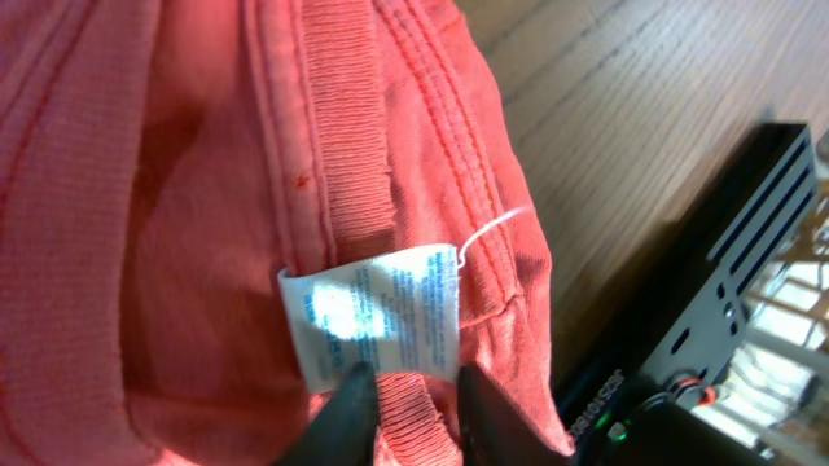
> Where is the white label vertically relative to where my hand is pointing, in the wrist camera image? No need to be exact. Answer in a sentence.
In the eye-in-hand camera, the up/down gap between the gripper's aim and the white label is 2cm up.
> Does the hand's line of travel pass the cloth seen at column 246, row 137 at a distance of 4cm or less? (Y/N)
N
> Suppose you drive the end effector forward by 2cm. Would you still come up short of the cloth? (Y/N)
N
